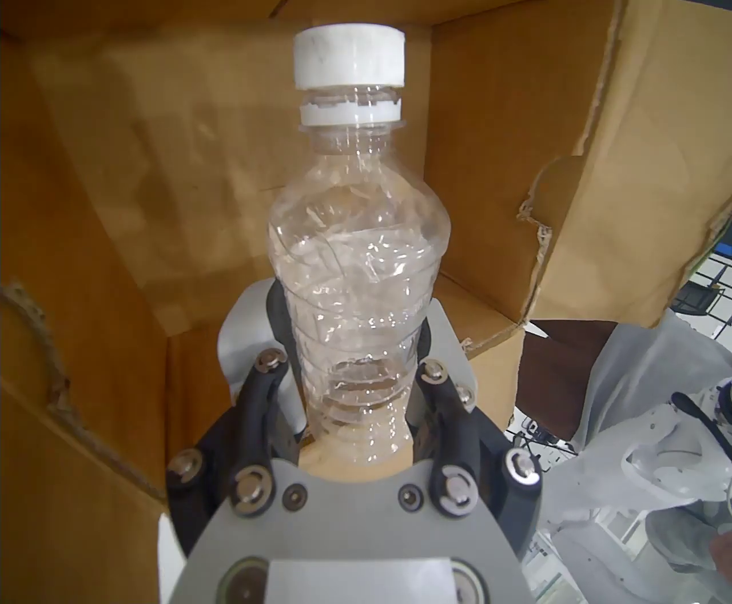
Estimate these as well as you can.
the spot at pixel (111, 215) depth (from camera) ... 18.8 cm
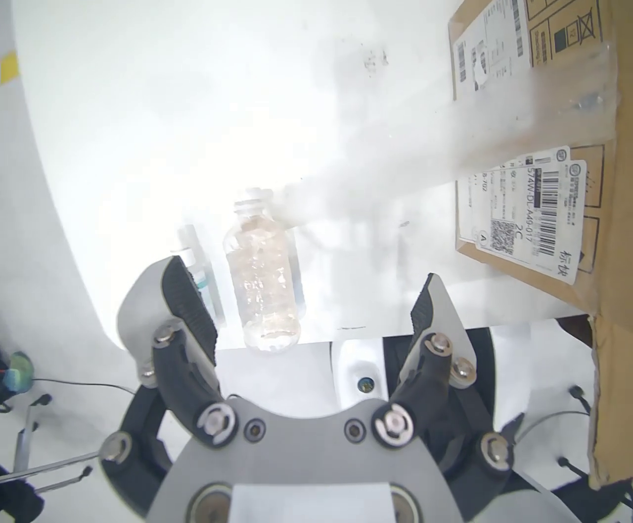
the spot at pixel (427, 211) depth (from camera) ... 26.6 cm
